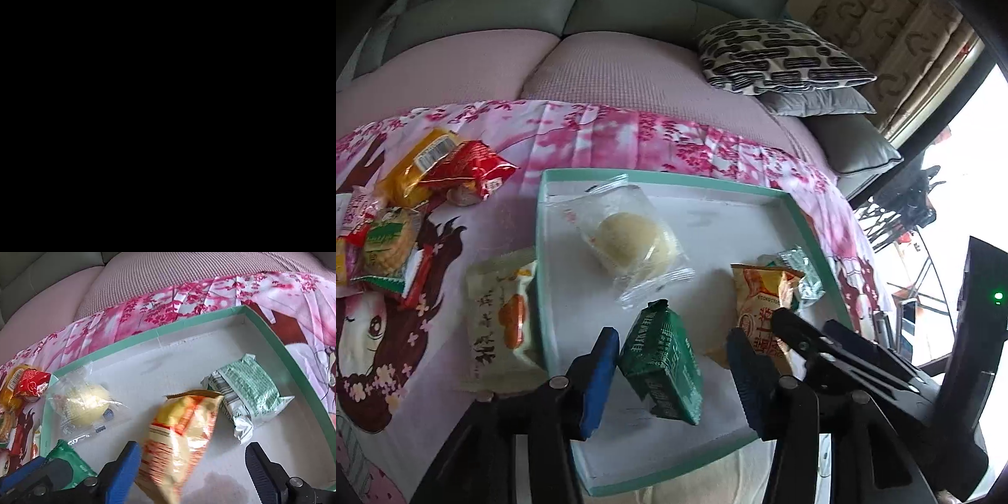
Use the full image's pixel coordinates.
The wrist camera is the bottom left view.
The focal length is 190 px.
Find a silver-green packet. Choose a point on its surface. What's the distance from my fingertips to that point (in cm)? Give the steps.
Where the fingertips would meet: pixel (192, 446), depth ≈ 12.9 cm
Silver-green packet: pixel (249, 392), depth ≈ 16.0 cm
Forward = object depth - fingertip depth = 16.0 - 12.9 = 3.1 cm
Right of the fingertips ≈ 5.0 cm
Down from the fingertips ≈ -3.8 cm
Total distance = sqrt(forward^2 + right^2 + down^2) = sqrt(3.1^2 + 5.0^2 + (-3.8)^2) = 7.0 cm
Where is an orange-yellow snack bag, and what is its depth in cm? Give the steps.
Position in the image: (182, 438)
Opposite edges: (147, 435), (200, 459)
Size in pixels = sqrt((200 - 147)^2 + (459 - 435)^2) = 58 px
Physical size ≈ 4.5 cm
Distance from the camera = focal length * physical size / size in pixels = 190 * 4.5 / 58 = 14.7 cm
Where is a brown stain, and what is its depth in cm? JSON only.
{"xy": [216, 499], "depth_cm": 14.5}
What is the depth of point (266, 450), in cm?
15.8
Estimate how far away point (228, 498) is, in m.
0.144
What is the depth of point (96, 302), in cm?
38.3
